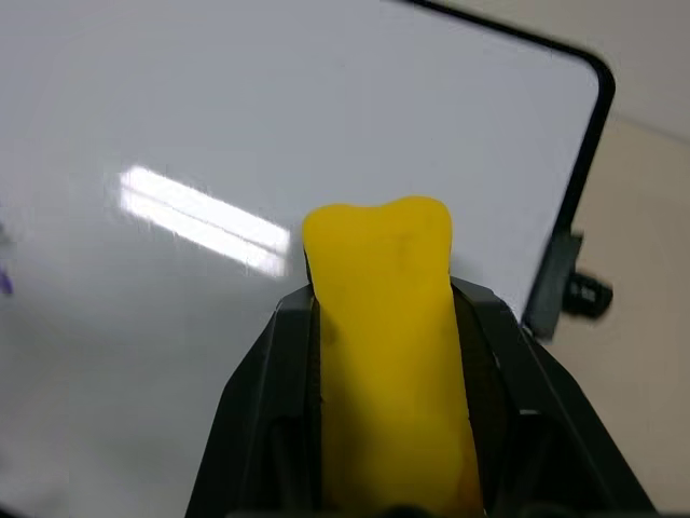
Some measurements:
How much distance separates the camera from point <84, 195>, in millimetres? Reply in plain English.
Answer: Point <84, 195> is at a depth of 114 mm.
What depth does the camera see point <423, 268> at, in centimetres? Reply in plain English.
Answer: In camera coordinates, point <423, 268> has a depth of 9.4 cm.
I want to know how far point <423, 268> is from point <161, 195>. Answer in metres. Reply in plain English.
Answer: Straight-line distance, point <423, 268> to point <161, 195>: 0.073 m.
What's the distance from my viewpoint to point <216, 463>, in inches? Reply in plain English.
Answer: The camera is separated from point <216, 463> by 2.3 in.
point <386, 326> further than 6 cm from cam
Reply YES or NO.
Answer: YES
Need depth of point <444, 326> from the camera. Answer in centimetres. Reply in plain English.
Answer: Relative to the camera, point <444, 326> sits at a depth of 8.9 cm.
